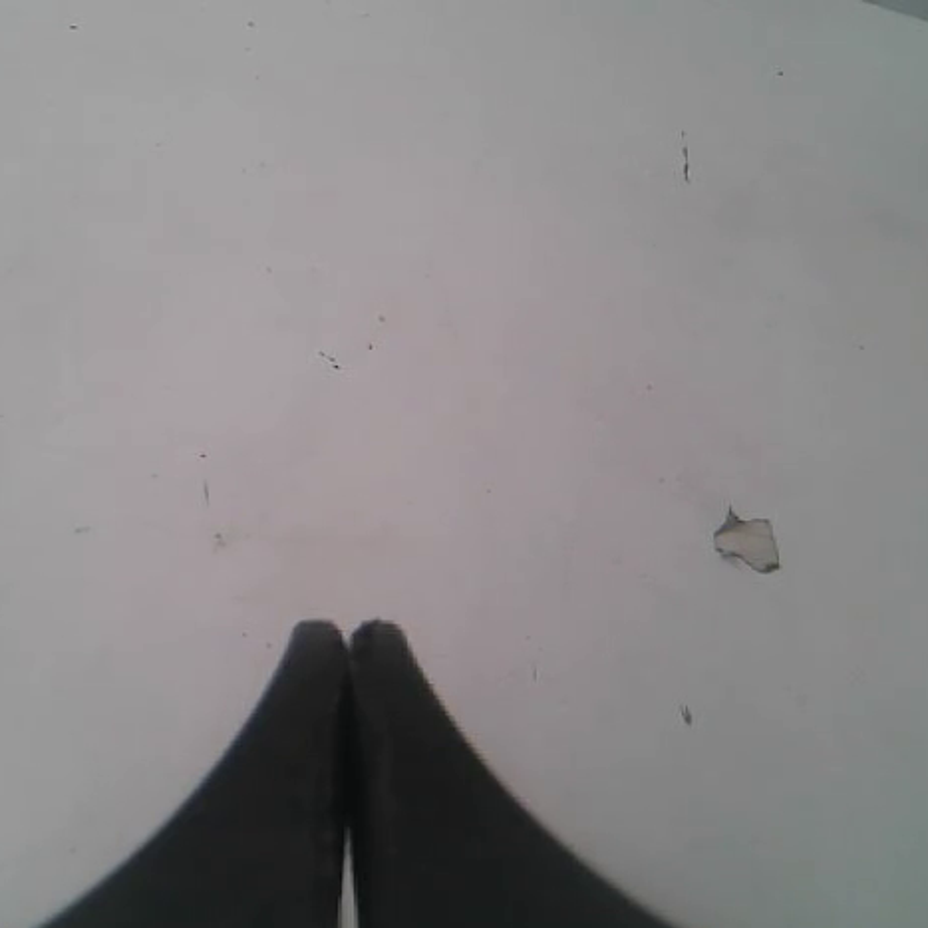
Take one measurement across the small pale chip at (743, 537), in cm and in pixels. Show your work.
Actual size ≈ 2.0 cm
Edges: (718, 527), (778, 552)
Size in pixels = √((778 − 718)² + (552 − 527)²) = 65 px
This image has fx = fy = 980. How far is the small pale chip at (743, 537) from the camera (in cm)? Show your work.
Depth = focal length × actual size ÷ size in pixels = 980 × 2.0 ÷ 65 = 30.2 cm
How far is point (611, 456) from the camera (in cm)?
32.0
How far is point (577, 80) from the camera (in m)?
0.48
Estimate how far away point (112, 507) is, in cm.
26.8
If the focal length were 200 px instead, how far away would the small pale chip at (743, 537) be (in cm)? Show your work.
Depth = focal length × actual size ÷ size in pixels = 200 × 2.0 ÷ 65 = 6.2 cm
